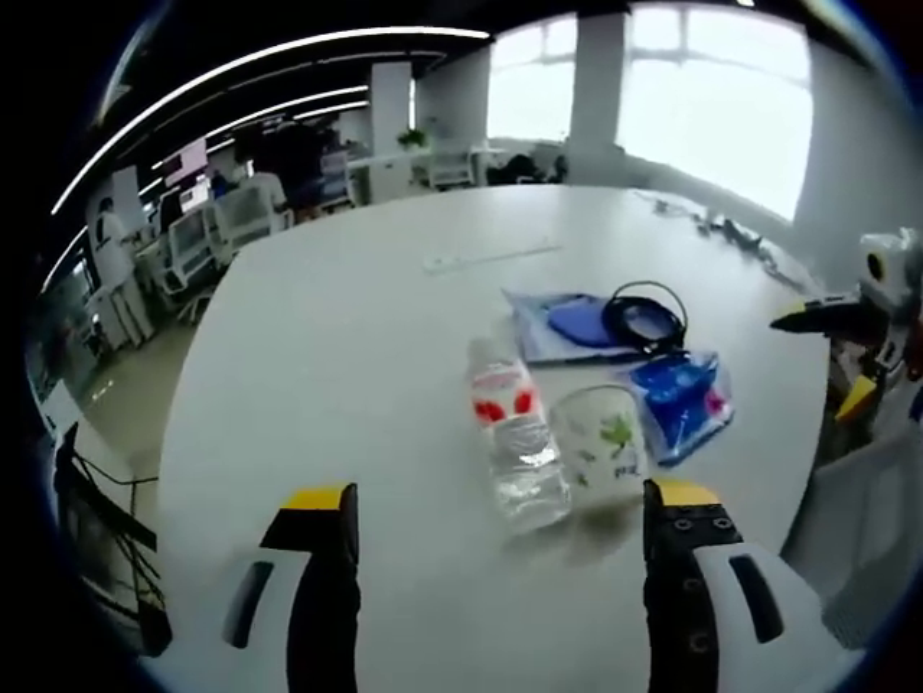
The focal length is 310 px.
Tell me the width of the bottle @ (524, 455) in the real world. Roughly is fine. 41mm.
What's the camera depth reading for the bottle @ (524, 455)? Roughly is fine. 188mm.
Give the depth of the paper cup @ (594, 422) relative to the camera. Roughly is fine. 192mm.
